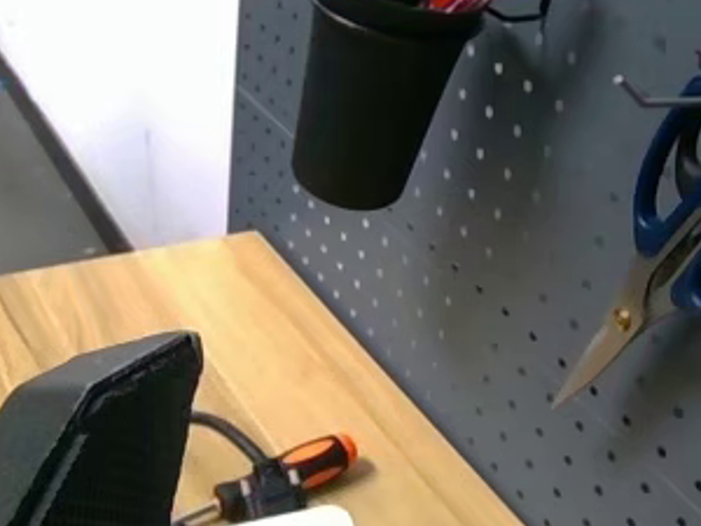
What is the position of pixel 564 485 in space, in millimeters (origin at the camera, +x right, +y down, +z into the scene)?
(123, 128, 517)

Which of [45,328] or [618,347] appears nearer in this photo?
[618,347]

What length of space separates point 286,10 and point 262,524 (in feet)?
1.509

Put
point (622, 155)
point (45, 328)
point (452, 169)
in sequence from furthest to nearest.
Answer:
1. point (45, 328)
2. point (452, 169)
3. point (622, 155)

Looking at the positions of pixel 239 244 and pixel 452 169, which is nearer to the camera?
pixel 452 169

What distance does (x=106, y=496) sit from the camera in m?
0.078

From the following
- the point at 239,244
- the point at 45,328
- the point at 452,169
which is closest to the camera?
the point at 452,169

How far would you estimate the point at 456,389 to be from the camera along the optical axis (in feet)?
1.956

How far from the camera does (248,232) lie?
75.7 cm

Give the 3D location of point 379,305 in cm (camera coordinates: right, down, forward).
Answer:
(2.2, 3.1, 66.1)

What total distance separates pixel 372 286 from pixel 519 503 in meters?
0.191

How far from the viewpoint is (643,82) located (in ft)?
1.310

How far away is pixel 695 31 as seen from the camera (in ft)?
1.217

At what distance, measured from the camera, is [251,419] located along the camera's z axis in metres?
0.575

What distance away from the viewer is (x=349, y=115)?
0.443m

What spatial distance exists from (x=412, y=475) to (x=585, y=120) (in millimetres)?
233

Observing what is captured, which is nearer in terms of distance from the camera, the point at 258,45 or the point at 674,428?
the point at 674,428

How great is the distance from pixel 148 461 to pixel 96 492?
0.040 ft

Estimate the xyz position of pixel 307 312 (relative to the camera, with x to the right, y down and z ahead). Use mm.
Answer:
(-30, 36, 674)

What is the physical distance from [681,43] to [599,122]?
0.198 feet

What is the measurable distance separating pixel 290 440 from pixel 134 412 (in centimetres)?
48.4

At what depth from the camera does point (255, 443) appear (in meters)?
0.553

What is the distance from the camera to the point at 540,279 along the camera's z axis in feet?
1.620
